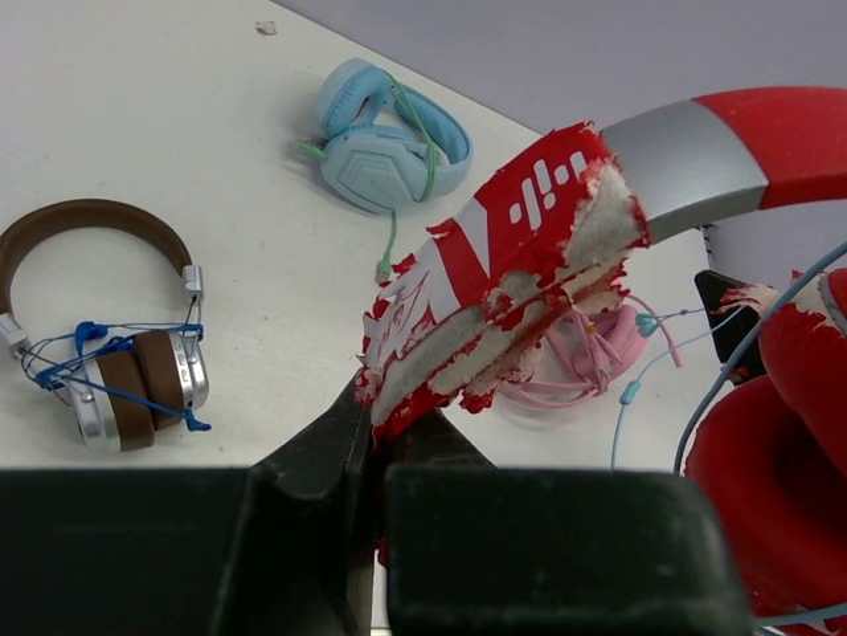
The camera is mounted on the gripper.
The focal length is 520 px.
Prompt: Which side of the headphones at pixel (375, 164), right or left, should a spoon go if it must sit between the headphones and the headband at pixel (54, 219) in the picture?
Response: left

Prompt: Using pixel coordinates with the origin at the top-left corner, does the headphones have a larger x value than the headband?
Response: yes

